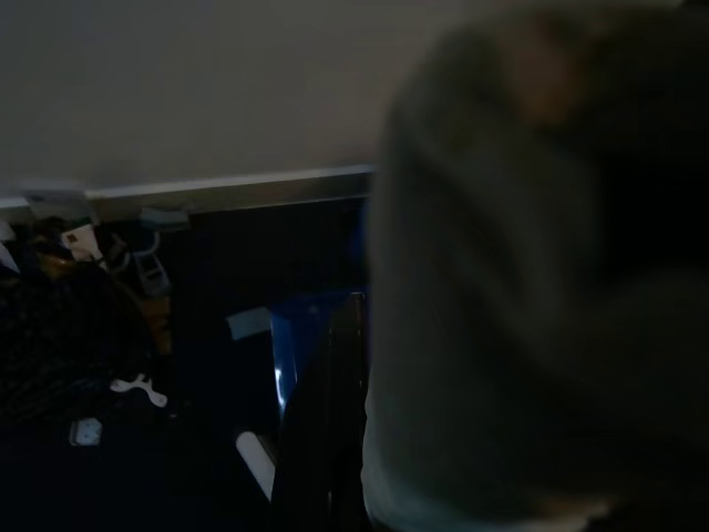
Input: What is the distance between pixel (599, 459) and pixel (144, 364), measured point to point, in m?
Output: My estimate is 0.723 m.
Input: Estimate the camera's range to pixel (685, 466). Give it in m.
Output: Roughly 0.065 m from the viewpoint.
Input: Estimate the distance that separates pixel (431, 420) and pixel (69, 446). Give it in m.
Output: Somewhere around 0.753 m.
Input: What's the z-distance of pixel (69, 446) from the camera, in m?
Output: It's roughly 0.638 m from the lens.
